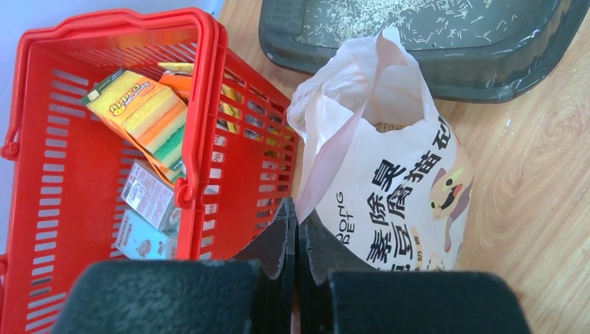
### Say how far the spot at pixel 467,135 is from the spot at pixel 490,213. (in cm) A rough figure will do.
About 10 cm, straight-line.

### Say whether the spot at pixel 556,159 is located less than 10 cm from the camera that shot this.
no

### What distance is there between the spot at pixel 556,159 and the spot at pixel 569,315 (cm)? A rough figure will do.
Roughly 17 cm in a straight line.

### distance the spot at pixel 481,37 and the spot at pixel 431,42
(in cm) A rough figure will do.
Just about 6 cm.

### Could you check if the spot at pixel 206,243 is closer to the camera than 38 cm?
yes

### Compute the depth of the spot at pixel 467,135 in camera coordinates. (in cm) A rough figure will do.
Maybe 36 cm.

